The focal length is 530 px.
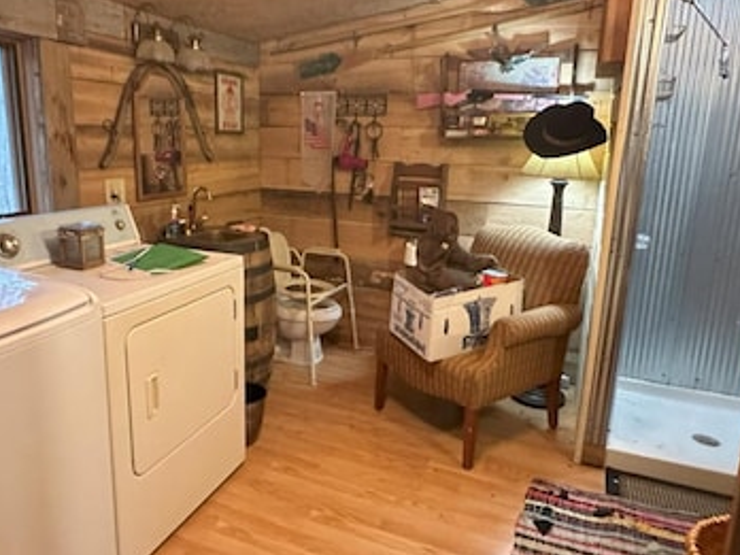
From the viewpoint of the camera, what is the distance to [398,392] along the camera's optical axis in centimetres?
290

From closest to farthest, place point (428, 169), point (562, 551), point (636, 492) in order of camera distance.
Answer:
point (562, 551) → point (636, 492) → point (428, 169)

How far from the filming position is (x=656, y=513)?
2.07 meters

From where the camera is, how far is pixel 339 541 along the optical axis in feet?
6.03

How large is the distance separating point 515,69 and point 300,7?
3.88 feet

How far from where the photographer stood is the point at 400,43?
3056mm

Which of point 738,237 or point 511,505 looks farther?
point 738,237

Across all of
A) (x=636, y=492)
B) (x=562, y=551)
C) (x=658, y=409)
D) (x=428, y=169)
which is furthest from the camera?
(x=428, y=169)

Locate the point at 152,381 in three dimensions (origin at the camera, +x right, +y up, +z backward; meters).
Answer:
(-0.67, -0.31, -1.56)

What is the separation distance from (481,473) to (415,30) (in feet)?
7.70

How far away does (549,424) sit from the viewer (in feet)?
8.50

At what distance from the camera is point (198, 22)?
2.71 metres

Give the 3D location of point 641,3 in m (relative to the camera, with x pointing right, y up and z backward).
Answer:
(0.93, 0.96, -1.90)

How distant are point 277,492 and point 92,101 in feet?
5.97

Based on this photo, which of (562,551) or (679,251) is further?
(679,251)

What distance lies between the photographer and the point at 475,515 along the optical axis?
2014 mm

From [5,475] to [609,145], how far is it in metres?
2.41

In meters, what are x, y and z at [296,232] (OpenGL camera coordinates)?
(-0.52, 0.31, -3.58)

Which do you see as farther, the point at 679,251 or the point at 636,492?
the point at 679,251

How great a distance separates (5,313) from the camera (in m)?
1.11

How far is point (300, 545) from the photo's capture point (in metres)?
1.81

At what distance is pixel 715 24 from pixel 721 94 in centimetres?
30

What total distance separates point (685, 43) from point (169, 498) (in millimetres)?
2824
